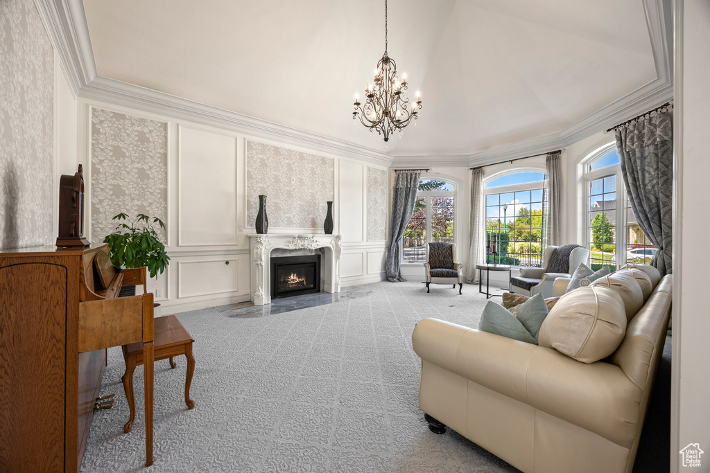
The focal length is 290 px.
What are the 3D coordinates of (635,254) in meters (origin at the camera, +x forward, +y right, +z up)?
(4.14, 3.98, -0.26)

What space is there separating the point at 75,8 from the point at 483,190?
21.8ft

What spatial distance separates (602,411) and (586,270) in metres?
2.31

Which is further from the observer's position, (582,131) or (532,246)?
(532,246)

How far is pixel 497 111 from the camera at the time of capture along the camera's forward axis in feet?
18.2

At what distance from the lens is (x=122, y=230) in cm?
358

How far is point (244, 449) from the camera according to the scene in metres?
1.54

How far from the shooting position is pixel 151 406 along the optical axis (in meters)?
1.42

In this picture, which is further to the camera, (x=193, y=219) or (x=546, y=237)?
(x=546, y=237)

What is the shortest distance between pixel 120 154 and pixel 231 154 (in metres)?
1.36

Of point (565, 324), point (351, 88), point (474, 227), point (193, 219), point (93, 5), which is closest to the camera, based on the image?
point (565, 324)

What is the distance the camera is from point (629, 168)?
389 centimetres

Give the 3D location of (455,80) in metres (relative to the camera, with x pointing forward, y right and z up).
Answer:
(5.34, 1.85, 2.86)

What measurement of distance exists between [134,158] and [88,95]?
2.61ft

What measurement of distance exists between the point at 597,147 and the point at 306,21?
186 inches

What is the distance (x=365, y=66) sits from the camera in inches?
188

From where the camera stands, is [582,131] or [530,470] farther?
[582,131]

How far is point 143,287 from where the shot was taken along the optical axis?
236 centimetres

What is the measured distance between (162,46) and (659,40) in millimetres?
5365

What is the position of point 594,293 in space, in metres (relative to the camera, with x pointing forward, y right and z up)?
(1.24, 1.02, -0.24)

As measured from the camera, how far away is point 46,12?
2199mm

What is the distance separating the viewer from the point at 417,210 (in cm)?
705

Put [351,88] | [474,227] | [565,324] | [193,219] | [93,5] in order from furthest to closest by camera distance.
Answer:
[474,227] → [351,88] → [193,219] → [93,5] → [565,324]
